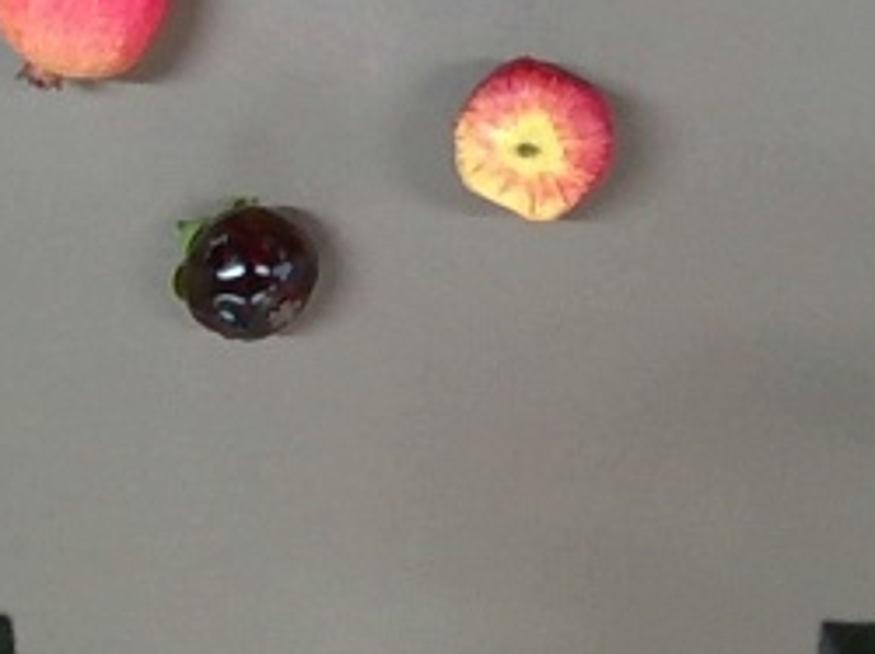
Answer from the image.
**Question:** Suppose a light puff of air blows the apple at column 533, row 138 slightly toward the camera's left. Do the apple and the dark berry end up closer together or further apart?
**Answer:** closer together

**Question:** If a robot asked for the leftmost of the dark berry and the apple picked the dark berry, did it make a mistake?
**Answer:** no

